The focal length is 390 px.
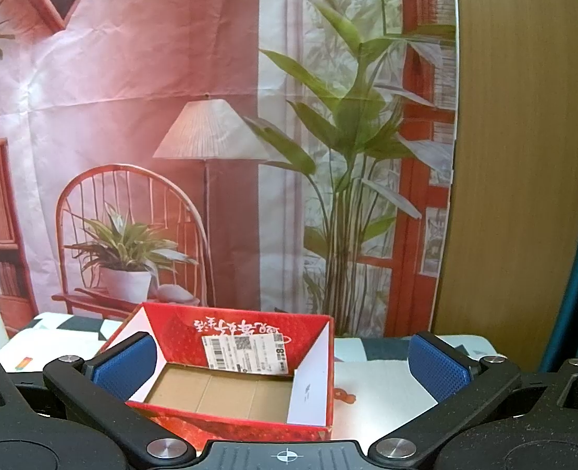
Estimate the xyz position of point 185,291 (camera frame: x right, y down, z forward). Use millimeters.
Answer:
(-244, 132, 892)

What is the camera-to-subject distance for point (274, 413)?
534mm

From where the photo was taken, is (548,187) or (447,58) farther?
(447,58)

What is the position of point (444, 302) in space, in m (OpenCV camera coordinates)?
(0.349, 0.149, 0.819)

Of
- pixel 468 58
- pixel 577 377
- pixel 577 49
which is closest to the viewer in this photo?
pixel 577 377

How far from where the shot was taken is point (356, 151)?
75.0cm

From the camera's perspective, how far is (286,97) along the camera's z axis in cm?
72.9

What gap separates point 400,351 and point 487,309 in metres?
0.230

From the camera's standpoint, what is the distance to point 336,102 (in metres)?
0.723

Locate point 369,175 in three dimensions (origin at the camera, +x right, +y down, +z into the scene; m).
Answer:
(0.159, -0.119, 0.762)

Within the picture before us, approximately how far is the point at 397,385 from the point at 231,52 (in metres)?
0.683

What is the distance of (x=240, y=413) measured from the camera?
53.3 cm

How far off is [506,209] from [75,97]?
3.131 feet

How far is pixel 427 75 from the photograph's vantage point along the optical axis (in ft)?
2.245

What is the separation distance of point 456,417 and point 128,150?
849mm

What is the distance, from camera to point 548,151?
59.3cm

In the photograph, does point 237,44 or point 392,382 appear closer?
point 392,382

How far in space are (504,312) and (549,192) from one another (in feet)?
0.892

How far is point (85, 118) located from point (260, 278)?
546 millimetres

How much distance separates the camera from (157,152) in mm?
787

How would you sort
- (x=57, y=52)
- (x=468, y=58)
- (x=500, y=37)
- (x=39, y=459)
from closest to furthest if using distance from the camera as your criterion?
1. (x=39, y=459)
2. (x=500, y=37)
3. (x=468, y=58)
4. (x=57, y=52)

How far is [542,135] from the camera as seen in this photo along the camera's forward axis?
593mm

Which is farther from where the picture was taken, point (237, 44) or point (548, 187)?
point (237, 44)
